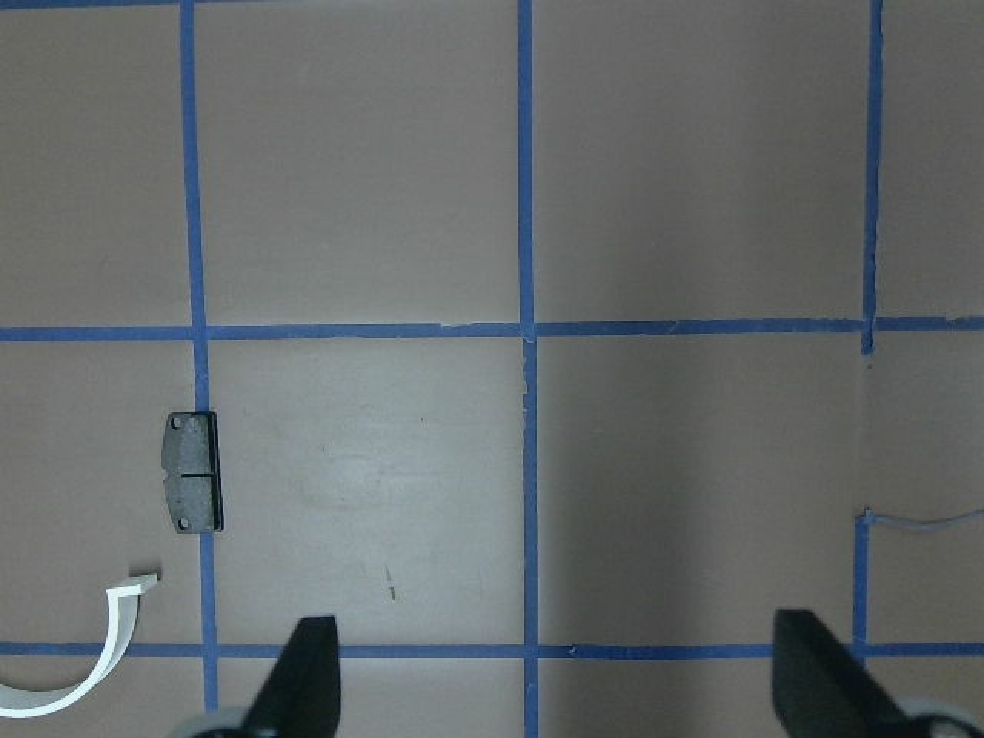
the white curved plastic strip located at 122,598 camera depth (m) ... 0.512
